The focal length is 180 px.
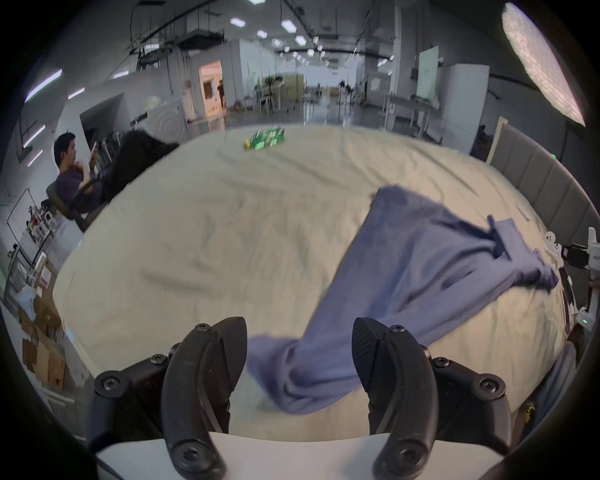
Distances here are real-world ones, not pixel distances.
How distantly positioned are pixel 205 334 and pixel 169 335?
174 mm

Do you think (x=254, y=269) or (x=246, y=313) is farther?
(x=254, y=269)

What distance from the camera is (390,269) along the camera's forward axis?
0.227 meters

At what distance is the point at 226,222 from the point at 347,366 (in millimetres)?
288

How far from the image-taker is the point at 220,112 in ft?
17.074

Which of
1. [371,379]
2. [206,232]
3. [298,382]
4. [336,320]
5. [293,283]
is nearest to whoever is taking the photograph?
[371,379]

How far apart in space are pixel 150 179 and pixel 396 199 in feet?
2.691

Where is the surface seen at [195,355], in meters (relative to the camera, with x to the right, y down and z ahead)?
(-0.044, 0.048, 0.056)

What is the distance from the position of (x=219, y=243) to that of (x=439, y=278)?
343mm

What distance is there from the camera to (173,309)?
19.3 cm

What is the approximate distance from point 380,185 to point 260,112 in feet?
18.682

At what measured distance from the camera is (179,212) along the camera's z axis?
13.22 inches

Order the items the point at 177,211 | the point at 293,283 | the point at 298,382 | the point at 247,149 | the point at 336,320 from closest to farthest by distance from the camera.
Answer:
the point at 298,382 → the point at 336,320 → the point at 293,283 → the point at 177,211 → the point at 247,149

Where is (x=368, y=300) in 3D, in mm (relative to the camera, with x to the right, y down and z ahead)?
(84, 73, 201)

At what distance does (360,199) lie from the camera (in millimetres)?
339

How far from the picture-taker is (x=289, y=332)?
0.181 metres

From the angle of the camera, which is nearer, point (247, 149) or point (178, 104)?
point (247, 149)

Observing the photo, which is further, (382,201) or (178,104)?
(178,104)

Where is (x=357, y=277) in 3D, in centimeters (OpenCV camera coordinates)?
(7.6, 4.8, 22.3)

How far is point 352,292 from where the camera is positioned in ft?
0.688

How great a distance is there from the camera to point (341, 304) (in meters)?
0.200

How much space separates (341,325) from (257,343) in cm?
9.5

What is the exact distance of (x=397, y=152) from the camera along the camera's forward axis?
559mm
